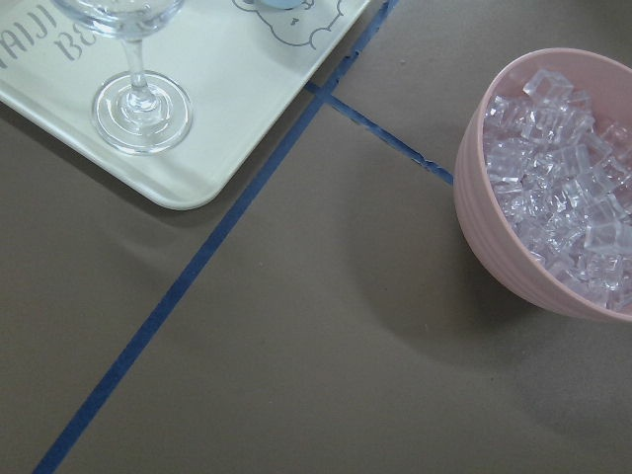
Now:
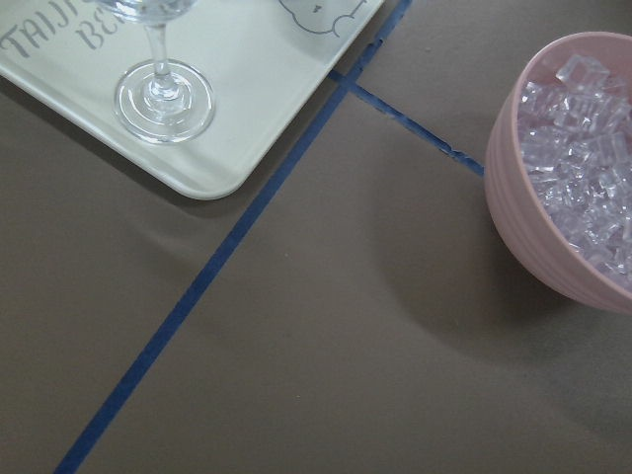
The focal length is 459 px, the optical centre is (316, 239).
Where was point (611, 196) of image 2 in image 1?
[574, 205]
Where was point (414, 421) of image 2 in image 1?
[384, 424]
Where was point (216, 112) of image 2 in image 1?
[193, 122]
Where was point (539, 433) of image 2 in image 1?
[506, 434]
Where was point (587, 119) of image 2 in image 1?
[551, 132]
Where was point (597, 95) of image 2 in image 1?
[562, 108]
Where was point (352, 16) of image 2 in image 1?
[328, 29]
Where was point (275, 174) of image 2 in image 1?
[250, 184]
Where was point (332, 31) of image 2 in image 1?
[309, 43]
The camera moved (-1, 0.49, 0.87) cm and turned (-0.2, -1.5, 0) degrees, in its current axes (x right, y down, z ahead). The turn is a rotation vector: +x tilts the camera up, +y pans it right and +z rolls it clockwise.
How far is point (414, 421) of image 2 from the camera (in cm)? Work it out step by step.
Same point in image 1: (384, 424)
Lens distortion: small
Without the rotation = (384, 424) rotated by (0.2, 1.5, 0) degrees = (396, 423)
Shift in x = 396 - 414 = -18 px
Pixels from centre = 396 - 316 = 80 px
Depth = (focal length × move right - pixels from centre × move ahead) / shift = (459 × (-1) - 80 × 0.87) / (-18) = (-459 - 69.6) / (-18) = -528.6 / (-18) = 29.4 cm
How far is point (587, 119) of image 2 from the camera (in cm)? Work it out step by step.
Same point in image 1: (551, 132)
Lens distortion: small
Without the rotation = (551, 132) rotated by (0.2, 1.5, 0) degrees = (567, 129)
Shift in x = 567 - 587 = -20 px
Pixels from centre = 567 - 316 = 251 px
Depth = (focal length × move right - pixels from centre × move ahead) / shift = (459 × (-1) - 251 × 0.87) / (-20) = (-459 - 218.37) / (-20) = -677.37 / (-20) = 33.9 cm
